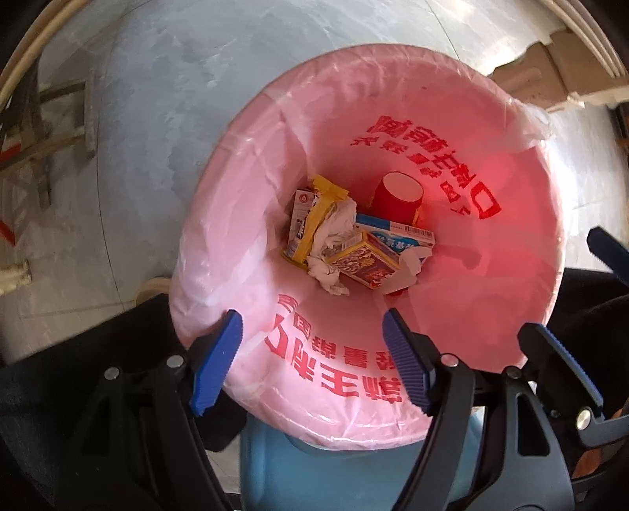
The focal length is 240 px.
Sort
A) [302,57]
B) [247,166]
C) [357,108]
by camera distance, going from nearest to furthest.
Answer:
1. [247,166]
2. [357,108]
3. [302,57]

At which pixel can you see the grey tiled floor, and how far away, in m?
[177, 98], 0.315 m

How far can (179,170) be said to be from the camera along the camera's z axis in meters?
0.341

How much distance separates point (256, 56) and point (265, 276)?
39.1cm

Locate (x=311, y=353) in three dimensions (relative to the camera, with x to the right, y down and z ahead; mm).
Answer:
(-3, 86, 194)

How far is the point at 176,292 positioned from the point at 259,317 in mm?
69

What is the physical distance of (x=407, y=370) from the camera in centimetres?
8.2

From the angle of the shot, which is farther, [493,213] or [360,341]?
[360,341]

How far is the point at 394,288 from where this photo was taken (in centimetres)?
30.4

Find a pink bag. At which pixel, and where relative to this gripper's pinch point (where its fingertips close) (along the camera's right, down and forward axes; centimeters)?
(491,165), offset (14.4, -10.6, 1.8)

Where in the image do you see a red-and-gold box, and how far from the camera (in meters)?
(365, 261), 0.266 meters

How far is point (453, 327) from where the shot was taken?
0.667ft

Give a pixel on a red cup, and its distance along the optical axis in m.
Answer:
[397, 196], 0.261 m

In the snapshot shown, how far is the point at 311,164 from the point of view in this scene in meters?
0.204

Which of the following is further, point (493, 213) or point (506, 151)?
point (493, 213)

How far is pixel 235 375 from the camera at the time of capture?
0.109m

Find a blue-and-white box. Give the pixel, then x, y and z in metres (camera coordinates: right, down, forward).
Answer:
(400, 232), at (0.101, -0.024, 0.271)

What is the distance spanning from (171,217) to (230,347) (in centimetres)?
33.9

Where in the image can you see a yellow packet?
(314, 219)

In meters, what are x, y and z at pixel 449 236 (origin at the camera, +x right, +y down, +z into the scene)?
(0.158, -0.020, 0.252)

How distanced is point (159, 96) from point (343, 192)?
396 millimetres

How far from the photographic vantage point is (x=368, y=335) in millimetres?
246

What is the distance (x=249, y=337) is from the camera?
134mm
